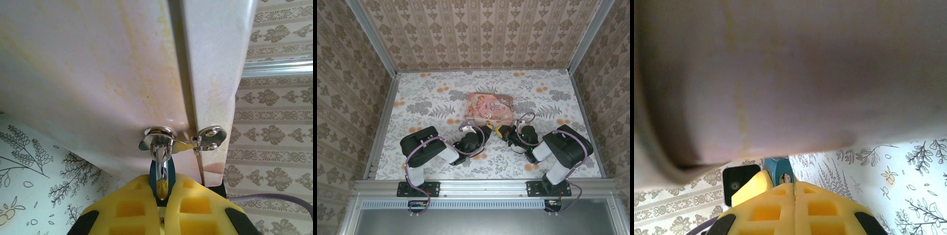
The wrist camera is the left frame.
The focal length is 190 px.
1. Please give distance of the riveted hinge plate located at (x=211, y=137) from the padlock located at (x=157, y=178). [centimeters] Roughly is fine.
About 3 centimeters.
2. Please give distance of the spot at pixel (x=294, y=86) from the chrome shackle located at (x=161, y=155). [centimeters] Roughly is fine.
About 77 centimeters.
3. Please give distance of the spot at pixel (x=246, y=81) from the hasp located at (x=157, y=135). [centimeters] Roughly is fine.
About 74 centimeters.
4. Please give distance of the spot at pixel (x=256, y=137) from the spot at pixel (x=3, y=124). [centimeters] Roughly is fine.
About 68 centimeters.
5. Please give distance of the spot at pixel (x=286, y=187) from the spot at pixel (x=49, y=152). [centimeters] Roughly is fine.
About 65 centimeters.
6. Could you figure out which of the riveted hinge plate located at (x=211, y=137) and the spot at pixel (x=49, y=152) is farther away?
The spot at pixel (x=49, y=152).
